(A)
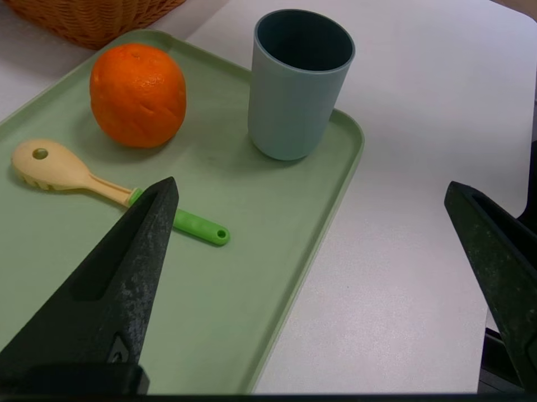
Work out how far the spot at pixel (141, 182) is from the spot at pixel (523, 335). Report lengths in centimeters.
27.1 cm
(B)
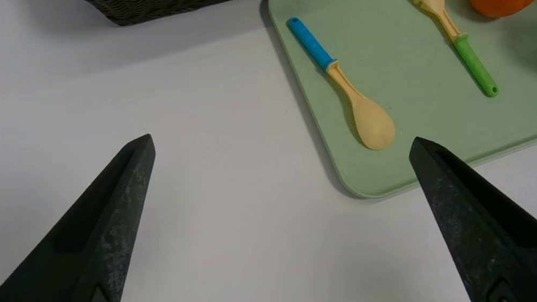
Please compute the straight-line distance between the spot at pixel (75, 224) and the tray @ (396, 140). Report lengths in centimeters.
33.9 cm
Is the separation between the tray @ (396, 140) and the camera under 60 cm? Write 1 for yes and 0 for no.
1
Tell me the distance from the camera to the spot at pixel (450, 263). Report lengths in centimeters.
33.1 cm
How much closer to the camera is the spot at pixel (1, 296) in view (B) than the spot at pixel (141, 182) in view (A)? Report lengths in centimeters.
23.2 cm
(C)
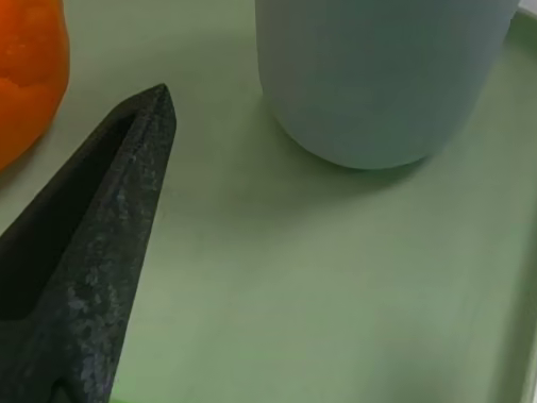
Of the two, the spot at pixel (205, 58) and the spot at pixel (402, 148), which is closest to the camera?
the spot at pixel (402, 148)
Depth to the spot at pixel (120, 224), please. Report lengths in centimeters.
10.2 cm
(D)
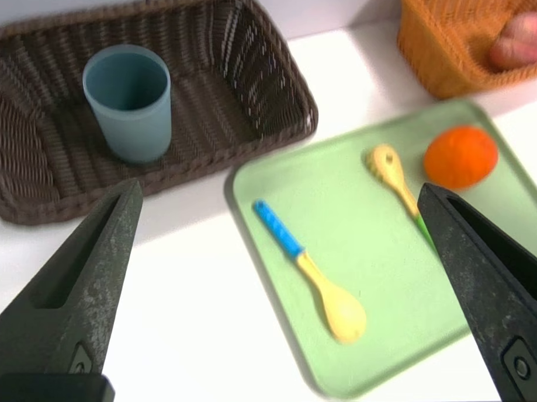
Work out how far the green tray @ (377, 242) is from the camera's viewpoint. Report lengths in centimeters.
43.9 cm
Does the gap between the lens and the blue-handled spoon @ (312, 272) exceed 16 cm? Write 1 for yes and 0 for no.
1
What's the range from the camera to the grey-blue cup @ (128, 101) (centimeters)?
38.5 cm
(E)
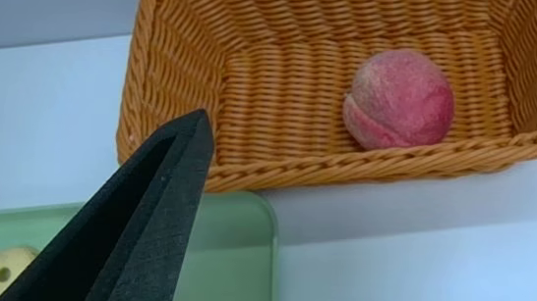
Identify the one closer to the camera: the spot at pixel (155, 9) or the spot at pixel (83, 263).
the spot at pixel (83, 263)
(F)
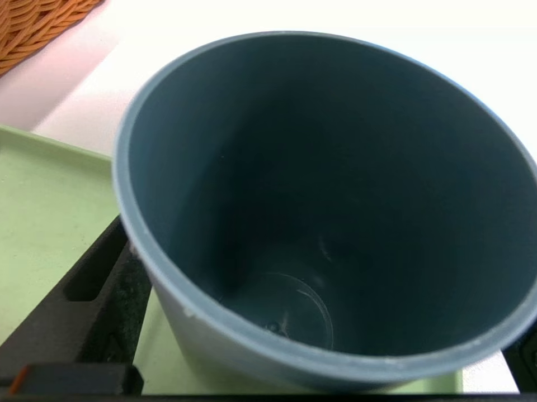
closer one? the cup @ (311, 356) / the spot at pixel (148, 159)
the cup @ (311, 356)
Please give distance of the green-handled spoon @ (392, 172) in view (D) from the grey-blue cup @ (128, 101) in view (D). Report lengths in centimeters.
31.2 cm
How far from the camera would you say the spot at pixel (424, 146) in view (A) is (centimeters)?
35.8 cm
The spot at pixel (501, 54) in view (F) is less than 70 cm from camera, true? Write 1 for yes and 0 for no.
1
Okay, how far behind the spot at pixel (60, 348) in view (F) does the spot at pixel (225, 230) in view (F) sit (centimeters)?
5.7 cm
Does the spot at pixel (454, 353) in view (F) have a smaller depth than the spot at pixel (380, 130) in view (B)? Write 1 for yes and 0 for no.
1
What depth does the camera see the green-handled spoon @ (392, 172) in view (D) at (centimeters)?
46.0 cm
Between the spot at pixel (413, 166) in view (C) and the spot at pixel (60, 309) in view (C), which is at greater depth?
the spot at pixel (413, 166) in view (C)
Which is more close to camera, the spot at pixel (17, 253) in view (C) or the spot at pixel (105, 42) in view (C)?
the spot at pixel (17, 253) in view (C)
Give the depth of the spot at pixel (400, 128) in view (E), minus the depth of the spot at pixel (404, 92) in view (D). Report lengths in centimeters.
-14.7 cm
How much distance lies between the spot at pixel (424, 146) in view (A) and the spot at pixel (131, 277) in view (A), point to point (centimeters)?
34.0 cm
